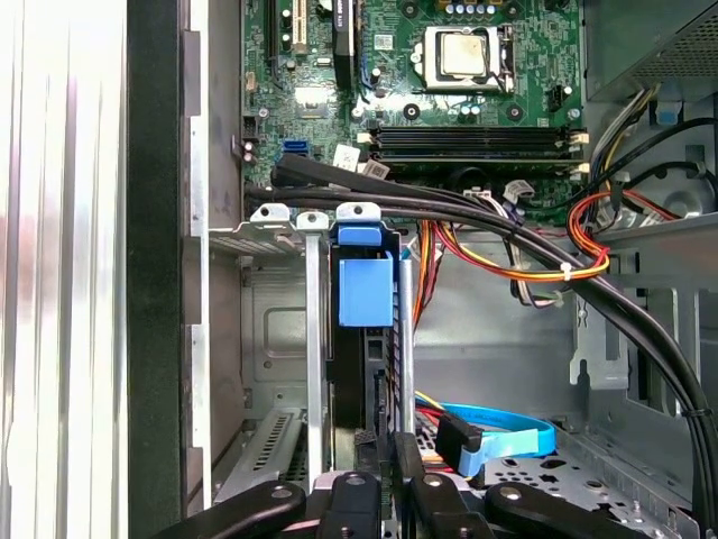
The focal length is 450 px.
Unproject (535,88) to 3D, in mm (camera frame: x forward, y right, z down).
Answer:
(320, 128, -136)

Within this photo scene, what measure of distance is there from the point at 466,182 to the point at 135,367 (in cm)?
22.7

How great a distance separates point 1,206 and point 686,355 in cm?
45.5

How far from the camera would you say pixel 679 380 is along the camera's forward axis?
20.3 centimetres

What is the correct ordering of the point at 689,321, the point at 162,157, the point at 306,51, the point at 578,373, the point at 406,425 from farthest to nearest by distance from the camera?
the point at 306,51, the point at 578,373, the point at 689,321, the point at 406,425, the point at 162,157

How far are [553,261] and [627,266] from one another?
0.065 m

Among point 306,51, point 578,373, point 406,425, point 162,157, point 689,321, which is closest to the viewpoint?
point 162,157

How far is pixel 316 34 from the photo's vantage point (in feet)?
1.037

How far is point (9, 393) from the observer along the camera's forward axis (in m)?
0.323

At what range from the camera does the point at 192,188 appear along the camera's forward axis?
161mm

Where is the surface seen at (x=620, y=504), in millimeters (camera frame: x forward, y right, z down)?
(213, 127, 111)

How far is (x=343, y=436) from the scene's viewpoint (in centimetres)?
17.5

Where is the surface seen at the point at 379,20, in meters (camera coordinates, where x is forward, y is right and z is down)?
(0.318, 0.015, -0.184)

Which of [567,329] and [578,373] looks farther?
[567,329]

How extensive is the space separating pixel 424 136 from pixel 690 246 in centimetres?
17.0

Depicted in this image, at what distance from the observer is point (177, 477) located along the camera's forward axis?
153mm

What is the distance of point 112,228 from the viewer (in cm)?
32.9

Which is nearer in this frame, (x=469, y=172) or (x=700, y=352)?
(x=700, y=352)

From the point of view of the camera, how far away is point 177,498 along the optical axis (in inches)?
6.00

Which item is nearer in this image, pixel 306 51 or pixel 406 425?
pixel 406 425

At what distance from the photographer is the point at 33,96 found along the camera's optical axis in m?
0.330

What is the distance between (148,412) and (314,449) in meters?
0.063

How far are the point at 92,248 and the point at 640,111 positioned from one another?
1.330 ft
